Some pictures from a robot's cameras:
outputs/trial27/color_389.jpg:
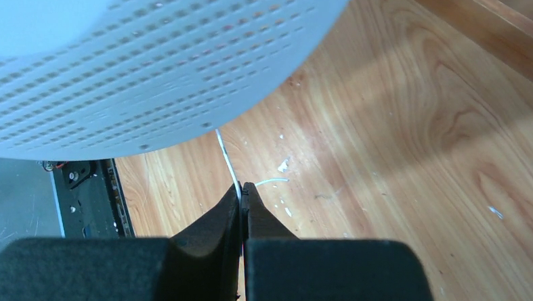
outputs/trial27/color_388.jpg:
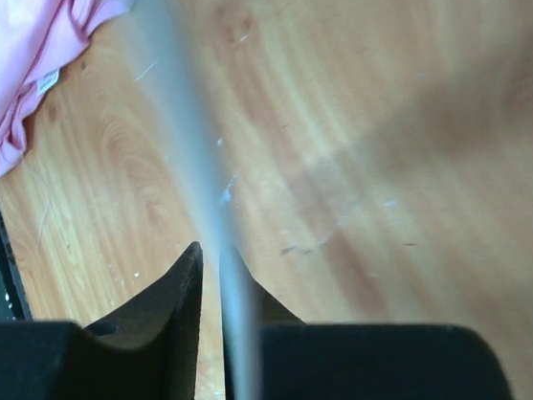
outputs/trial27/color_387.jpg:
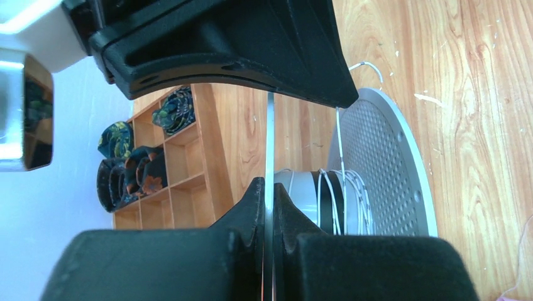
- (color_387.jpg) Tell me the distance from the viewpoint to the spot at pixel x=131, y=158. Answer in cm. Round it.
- 49 centimetres.
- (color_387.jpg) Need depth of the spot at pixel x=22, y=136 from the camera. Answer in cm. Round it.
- It's 9 centimetres away.
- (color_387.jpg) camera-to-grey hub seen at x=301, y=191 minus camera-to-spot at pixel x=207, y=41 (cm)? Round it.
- Around 7 centimetres deeper.
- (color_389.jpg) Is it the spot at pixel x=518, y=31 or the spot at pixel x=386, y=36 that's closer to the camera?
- The spot at pixel x=518, y=31.
